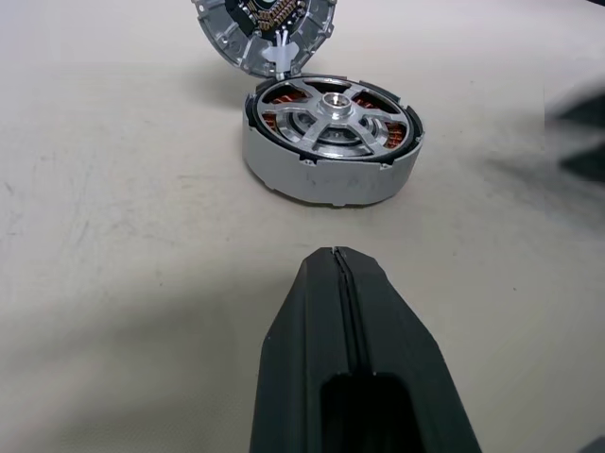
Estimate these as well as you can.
- How far apart are the spoked rotor at x=332, y=109 and the surface at x=528, y=144 in real space, point to point, in cm?
- 14.2cm
- Tell me the distance from the viewpoint to the spoked rotor at x=332, y=109. Give it in cm.
- 19.3cm
- At what distance from the camera does the surface at x=431, y=167 appear, in cm?
- 21.1cm
- I want to know how far the surface at x=128, y=106 is from the camera. Give it in cm.
- 21.9cm
- What's the z-distance of the surface at x=88, y=200 from the camera, in cm?
- 16.0cm
